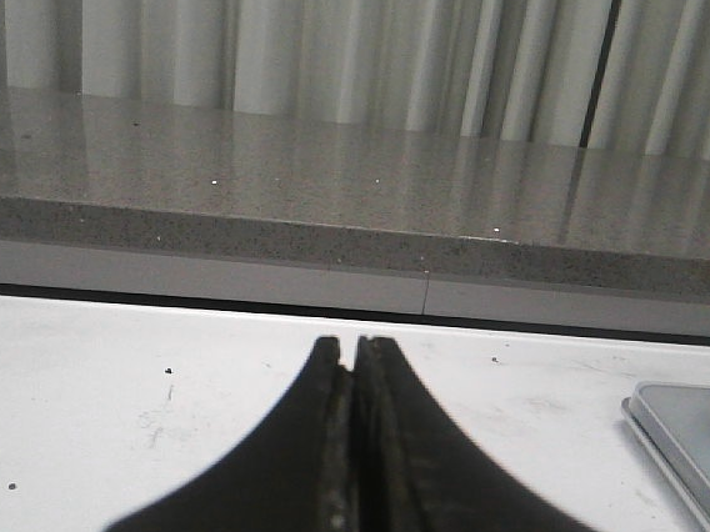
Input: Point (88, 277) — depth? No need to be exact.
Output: About 59 centimeters
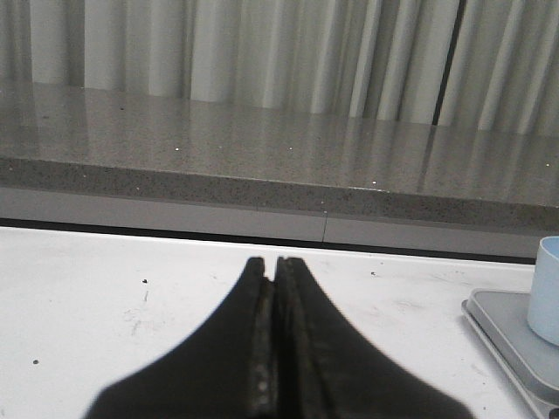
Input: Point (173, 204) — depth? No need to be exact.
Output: About 58 centimeters
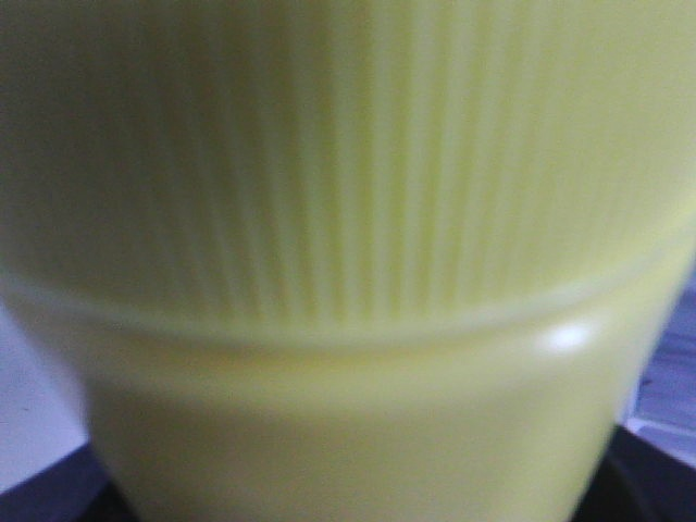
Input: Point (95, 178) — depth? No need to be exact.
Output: About 9 centimeters
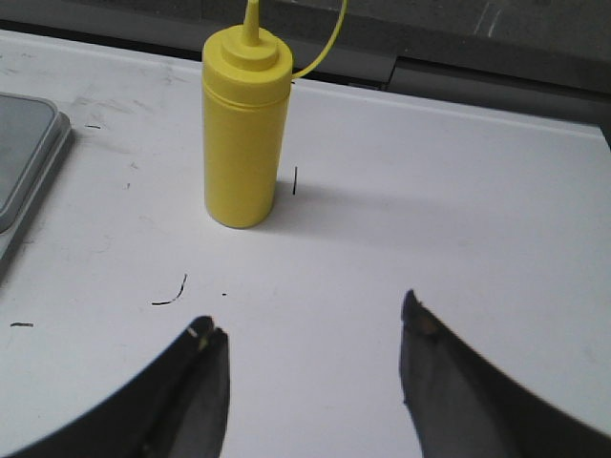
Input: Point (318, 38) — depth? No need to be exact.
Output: About 53 centimeters
